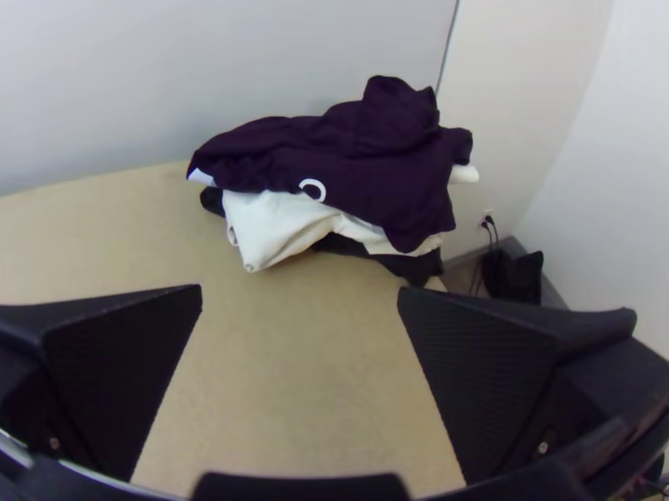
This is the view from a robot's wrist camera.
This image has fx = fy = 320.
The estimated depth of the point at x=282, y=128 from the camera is 32.7 cm.
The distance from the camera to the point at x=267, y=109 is 54.6 cm.
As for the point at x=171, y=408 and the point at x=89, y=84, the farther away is the point at x=89, y=84.
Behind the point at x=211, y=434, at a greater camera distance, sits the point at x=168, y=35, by 12.3 cm.
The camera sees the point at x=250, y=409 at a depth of 26.5 cm.
